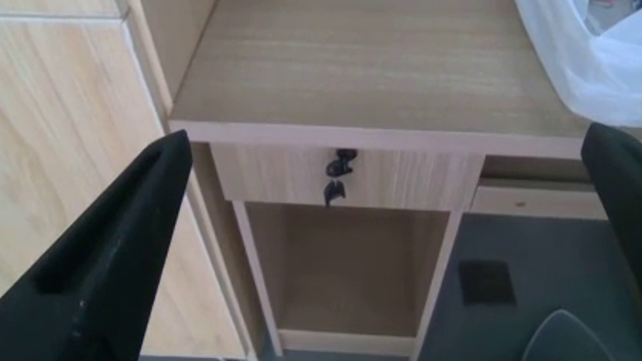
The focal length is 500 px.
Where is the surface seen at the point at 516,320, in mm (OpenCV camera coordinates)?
(388, 276, 985)

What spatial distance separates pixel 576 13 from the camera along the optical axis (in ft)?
1.35

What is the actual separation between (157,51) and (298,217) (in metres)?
0.62

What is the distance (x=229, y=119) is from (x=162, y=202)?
0.35 metres

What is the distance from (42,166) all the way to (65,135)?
0.06 metres

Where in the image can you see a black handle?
(335, 185)

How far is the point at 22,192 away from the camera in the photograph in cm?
55.2

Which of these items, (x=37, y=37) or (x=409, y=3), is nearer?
(x=37, y=37)

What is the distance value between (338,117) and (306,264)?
1.762 feet

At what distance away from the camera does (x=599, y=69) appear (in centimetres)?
40.8

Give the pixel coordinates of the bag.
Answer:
[630, 5]

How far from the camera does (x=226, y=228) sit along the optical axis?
0.65 m

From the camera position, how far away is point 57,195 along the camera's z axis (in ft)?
1.81

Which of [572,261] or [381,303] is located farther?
[572,261]

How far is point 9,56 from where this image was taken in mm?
413

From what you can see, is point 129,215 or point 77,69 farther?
point 77,69

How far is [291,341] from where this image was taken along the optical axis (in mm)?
925

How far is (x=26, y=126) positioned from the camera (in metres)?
0.47

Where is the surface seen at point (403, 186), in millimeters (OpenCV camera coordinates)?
(87, 7, 526)
